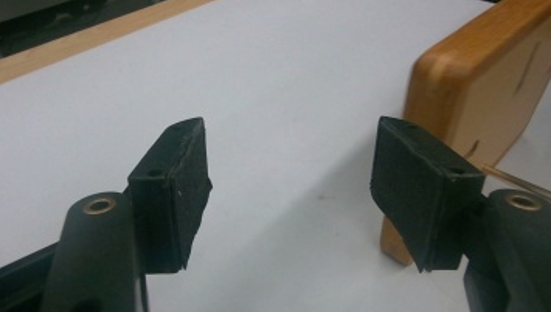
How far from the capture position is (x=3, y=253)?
19.6cm

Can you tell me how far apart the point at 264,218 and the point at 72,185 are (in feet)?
0.456

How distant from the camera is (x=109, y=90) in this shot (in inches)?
12.48

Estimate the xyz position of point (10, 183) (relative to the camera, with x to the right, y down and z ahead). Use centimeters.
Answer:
(-18.9, 2.0, 23.4)

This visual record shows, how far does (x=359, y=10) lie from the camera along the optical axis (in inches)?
18.00

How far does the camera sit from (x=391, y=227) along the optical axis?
188 mm

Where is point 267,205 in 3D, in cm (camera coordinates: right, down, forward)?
(-0.5, 3.3, 22.5)

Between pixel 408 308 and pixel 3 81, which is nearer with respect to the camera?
pixel 408 308

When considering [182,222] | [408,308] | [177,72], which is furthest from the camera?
[177,72]

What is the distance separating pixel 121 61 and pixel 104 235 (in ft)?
1.112

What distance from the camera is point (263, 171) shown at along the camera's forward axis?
247 mm

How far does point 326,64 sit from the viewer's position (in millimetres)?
354

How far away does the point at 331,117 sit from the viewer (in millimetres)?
293

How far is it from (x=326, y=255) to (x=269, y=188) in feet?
0.201

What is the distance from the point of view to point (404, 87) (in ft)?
1.071

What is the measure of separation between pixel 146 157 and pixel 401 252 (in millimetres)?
157

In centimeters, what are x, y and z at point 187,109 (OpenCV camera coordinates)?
(-7.8, -4.1, 29.8)

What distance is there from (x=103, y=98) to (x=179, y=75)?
0.074 m

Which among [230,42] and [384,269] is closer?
[384,269]

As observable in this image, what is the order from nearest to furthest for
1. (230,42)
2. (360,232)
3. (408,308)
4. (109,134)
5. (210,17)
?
(408,308) < (360,232) < (109,134) < (230,42) < (210,17)

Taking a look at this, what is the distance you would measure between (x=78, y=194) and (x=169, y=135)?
173 mm

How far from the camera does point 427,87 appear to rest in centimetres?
12.2

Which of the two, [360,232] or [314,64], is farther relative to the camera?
[314,64]
